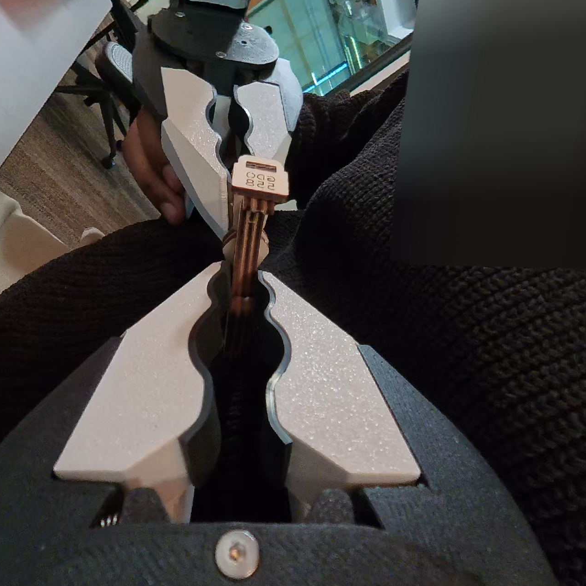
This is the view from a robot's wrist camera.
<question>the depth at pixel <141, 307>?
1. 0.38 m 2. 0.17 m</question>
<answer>2</answer>
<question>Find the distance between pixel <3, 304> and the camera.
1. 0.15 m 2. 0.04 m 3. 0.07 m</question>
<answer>1</answer>
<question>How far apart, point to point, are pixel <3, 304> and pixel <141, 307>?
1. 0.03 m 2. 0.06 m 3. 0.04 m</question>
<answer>2</answer>
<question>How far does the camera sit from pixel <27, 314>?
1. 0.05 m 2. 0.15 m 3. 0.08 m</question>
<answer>2</answer>
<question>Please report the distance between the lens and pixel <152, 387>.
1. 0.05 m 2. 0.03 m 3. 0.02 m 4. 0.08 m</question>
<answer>4</answer>
